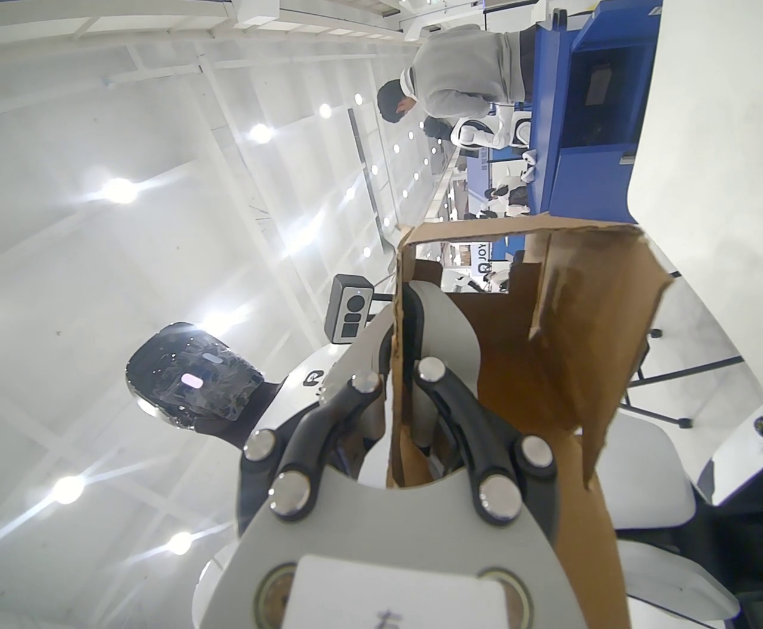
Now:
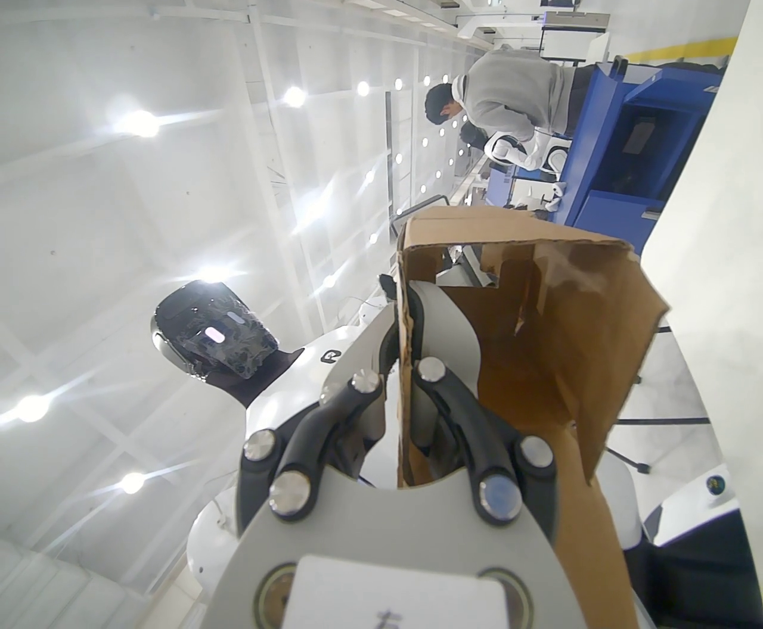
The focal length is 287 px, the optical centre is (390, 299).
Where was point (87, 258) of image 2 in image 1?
[93, 331]
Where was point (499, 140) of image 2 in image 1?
[464, 127]
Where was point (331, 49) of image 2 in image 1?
[286, 81]
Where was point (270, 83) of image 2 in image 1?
[235, 125]
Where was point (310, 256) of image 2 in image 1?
[308, 282]
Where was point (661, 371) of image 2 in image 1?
[680, 318]
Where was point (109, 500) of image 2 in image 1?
[161, 565]
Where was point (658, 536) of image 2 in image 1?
[716, 494]
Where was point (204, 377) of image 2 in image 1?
[192, 428]
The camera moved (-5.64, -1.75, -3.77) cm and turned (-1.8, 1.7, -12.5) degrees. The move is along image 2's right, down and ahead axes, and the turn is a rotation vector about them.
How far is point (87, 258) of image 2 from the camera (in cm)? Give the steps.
In image 1: (93, 331)
Lens distortion: too large to triangulate
Estimated depth ~ 262.5 cm
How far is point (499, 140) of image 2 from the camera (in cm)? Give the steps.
In image 1: (464, 127)
Lens distortion: small
With the camera's turn undone = (464, 127) rotated by (1.8, -1.7, 12.5) degrees = (493, 136)
Disparity in x = 493 - 499 = -6 px, too small to triangulate
Estimated depth ~ 199.4 cm
